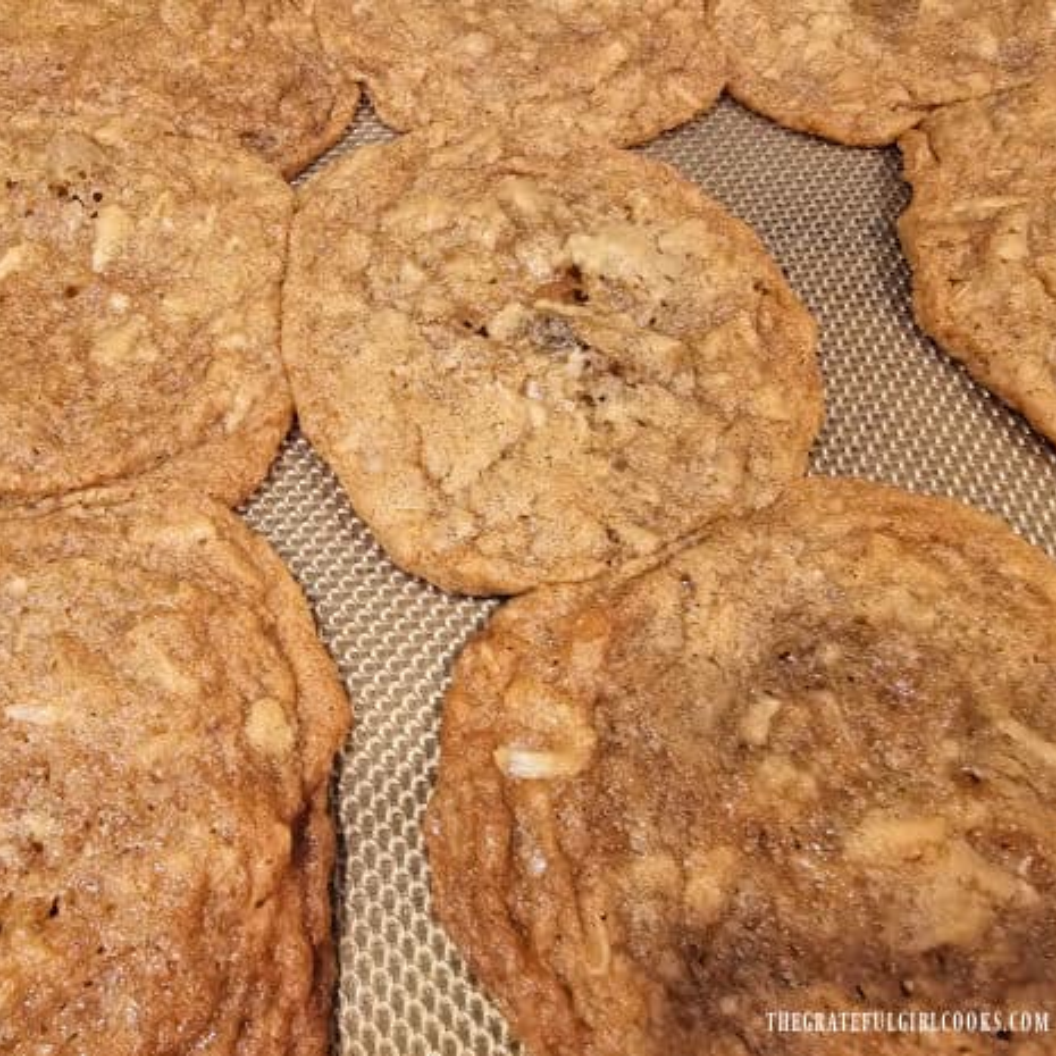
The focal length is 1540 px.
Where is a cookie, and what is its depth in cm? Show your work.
Position in the image: (539, 357)
Edge pixels: (289, 285), (811, 430)
Size in pixels = √((811 - 289)² + (430 - 285)²) = 542 px
Actual size ≈ 9.2 cm
Depth = focal length · actual size / size in pixels = 1540 · 9.2 / 542 = 26.1 cm
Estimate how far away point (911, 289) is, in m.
0.282
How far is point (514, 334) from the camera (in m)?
0.261
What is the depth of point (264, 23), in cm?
30.5
